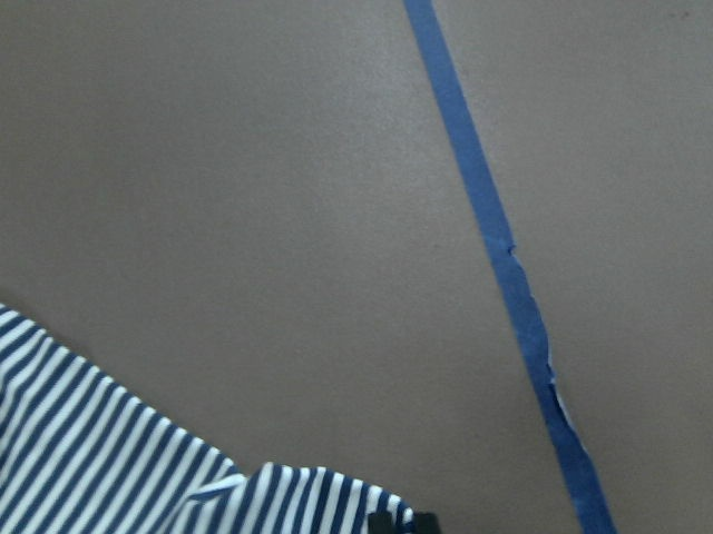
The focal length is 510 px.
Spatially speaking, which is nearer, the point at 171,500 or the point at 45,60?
the point at 171,500

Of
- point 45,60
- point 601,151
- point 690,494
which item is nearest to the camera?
point 690,494

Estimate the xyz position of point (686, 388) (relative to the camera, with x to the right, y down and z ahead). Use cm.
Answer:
(10.4, 3.9, 16.2)

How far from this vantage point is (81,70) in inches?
7.95

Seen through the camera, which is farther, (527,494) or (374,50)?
(374,50)

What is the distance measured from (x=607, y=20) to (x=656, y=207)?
7.5 cm

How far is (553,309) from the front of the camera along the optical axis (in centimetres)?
17.0

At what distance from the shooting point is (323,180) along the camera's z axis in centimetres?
18.6

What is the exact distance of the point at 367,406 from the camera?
0.167 metres

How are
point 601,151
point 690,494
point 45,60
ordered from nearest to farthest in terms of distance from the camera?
point 690,494 < point 601,151 < point 45,60

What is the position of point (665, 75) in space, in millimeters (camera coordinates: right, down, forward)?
(112, -69, 186)

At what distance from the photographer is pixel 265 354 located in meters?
0.173

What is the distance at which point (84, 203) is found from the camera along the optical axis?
7.46 inches

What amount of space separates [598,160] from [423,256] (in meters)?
0.070

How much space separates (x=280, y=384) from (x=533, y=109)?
13.2cm

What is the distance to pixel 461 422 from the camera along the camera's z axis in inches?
6.48

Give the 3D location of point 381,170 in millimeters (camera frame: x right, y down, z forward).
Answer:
(8, -34, 185)

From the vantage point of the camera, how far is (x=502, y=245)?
0.578 feet

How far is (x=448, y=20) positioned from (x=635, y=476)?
171 millimetres

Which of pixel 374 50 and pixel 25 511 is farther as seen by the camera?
pixel 374 50

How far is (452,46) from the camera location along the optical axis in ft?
0.637

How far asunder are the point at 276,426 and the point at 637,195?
0.476 feet

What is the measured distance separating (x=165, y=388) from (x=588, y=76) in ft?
0.611
